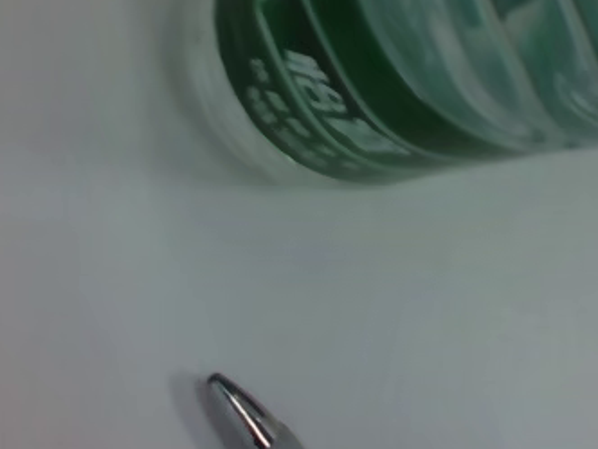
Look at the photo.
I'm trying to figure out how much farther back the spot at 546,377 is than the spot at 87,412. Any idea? 40 mm.
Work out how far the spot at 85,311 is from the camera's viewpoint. 208 mm.
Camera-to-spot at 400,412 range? 232 mm.
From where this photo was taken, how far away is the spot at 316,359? 225 mm.
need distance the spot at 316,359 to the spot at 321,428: 14 mm.
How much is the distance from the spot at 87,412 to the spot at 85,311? 19 mm.
